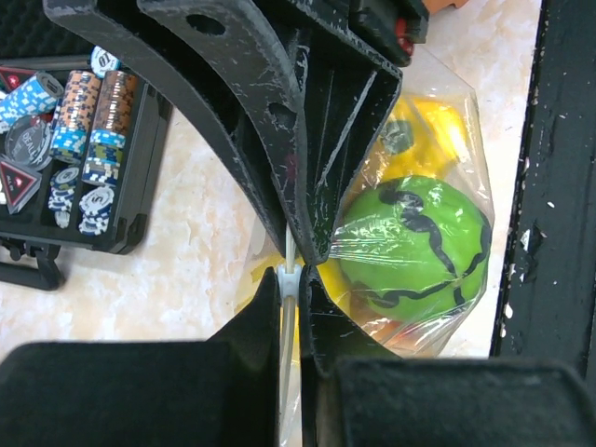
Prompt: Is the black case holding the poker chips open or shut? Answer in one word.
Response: Open

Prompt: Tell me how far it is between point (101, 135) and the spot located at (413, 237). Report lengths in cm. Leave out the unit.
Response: 35.4

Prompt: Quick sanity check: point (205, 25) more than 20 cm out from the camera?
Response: no

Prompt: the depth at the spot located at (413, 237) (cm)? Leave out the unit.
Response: 18.8

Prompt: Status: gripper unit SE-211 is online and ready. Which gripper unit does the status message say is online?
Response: The gripper unit online is SE-211.

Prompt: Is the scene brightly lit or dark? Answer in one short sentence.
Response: The scene is brightly lit.

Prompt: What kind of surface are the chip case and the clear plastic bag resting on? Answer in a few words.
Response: A pale, mottled tabletop

